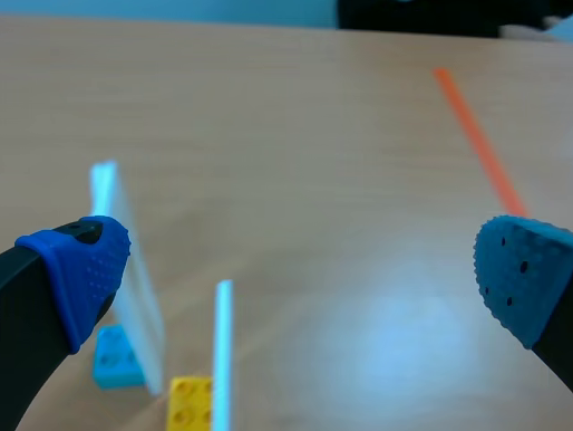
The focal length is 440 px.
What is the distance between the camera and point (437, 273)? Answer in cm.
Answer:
34.3 cm
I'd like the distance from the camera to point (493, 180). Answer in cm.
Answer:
42.1 cm
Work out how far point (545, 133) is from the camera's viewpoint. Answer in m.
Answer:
0.480 m
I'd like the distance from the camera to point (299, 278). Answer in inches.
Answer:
12.8 in
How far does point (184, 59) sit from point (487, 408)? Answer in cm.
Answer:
45.1 cm
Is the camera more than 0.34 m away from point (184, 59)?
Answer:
Yes
